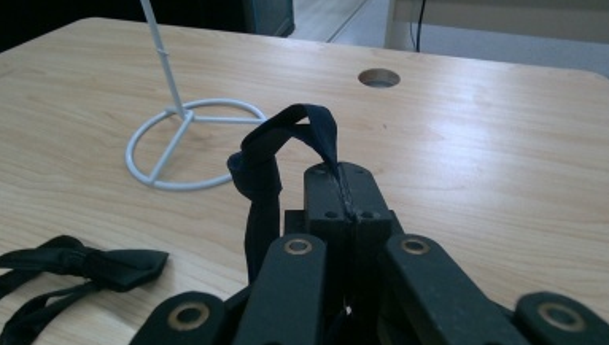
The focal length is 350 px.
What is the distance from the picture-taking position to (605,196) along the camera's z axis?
25.9 cm

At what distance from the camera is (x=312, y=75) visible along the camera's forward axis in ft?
1.374

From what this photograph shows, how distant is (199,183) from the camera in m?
0.282

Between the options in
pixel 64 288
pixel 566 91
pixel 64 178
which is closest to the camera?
pixel 64 288

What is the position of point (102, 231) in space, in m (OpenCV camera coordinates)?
(-0.149, 0.044, 0.256)

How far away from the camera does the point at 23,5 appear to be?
103.1 cm

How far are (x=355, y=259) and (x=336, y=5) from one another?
107.96 inches

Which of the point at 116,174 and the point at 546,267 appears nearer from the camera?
the point at 546,267

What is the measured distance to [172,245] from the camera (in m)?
0.244

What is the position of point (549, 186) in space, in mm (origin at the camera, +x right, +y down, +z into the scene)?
(193, 11, 269)

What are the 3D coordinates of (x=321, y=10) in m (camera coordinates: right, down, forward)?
(0.125, -1.153, 2.454)

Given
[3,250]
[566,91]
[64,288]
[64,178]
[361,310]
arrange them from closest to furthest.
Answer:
[361,310] < [64,288] < [3,250] < [64,178] < [566,91]

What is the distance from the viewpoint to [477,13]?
1291 millimetres

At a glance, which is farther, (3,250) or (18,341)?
(3,250)

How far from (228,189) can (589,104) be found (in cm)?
37.1

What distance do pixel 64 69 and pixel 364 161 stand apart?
0.427 meters

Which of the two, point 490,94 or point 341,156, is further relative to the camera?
point 490,94

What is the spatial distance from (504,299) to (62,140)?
0.400m

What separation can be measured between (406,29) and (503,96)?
1.185 metres

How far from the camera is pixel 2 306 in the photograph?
215mm

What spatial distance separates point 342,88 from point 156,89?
219 mm

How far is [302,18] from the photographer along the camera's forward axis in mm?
2349

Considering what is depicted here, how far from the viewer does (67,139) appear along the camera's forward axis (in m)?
0.344
